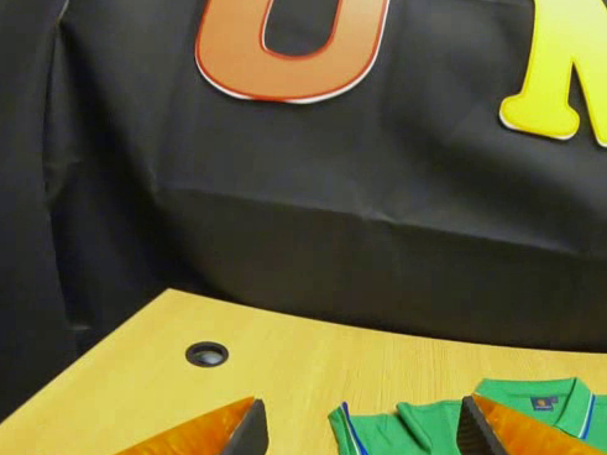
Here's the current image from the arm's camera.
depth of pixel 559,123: 41.2 cm.
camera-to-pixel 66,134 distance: 53.3 cm.
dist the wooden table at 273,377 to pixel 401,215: 27.0 cm.
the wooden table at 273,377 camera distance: 39.9 cm.
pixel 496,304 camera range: 48.1 cm.
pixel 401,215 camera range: 48.7 cm.
